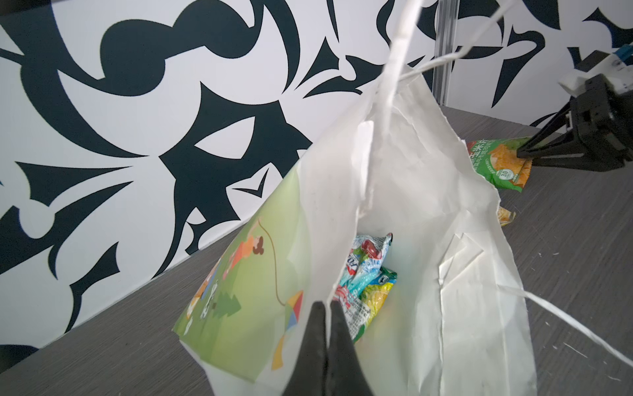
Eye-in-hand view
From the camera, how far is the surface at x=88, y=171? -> Close to 33.1 centimetres.
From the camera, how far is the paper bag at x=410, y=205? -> Close to 21.9 centimetres.
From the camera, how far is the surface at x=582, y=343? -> Close to 22.0 centimetres.
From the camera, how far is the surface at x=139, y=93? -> Close to 32.7 centimetres.
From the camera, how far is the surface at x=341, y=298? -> Close to 21.4 centimetres.
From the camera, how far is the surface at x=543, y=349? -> Close to 22.3 centimetres.
